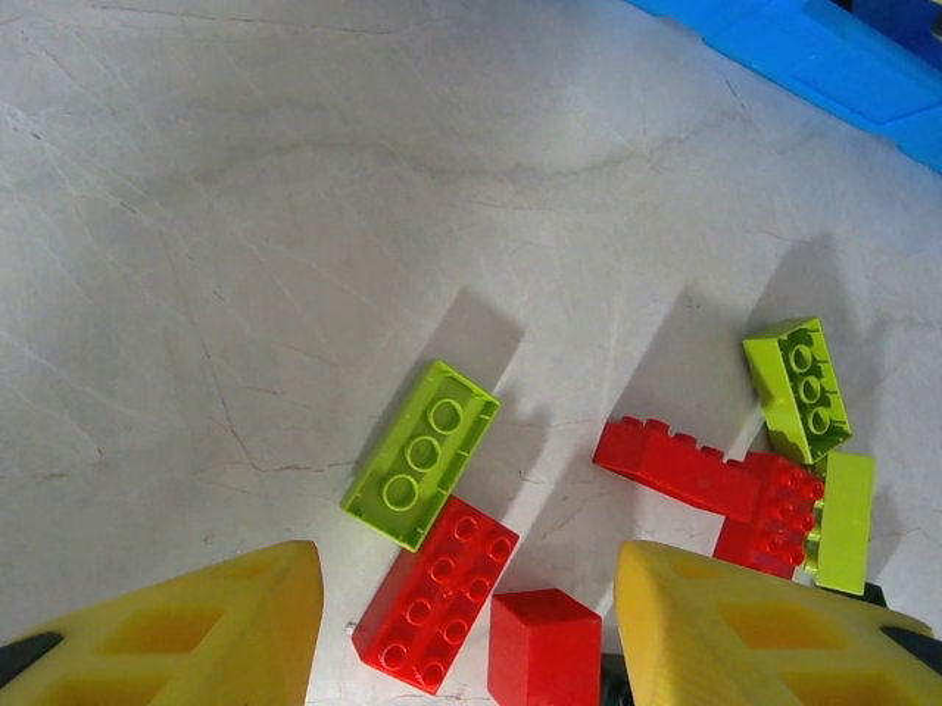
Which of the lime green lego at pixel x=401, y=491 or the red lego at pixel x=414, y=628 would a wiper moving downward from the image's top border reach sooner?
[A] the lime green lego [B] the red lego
[A] the lime green lego
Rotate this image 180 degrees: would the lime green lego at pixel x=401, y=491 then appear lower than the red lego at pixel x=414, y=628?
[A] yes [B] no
[A] yes
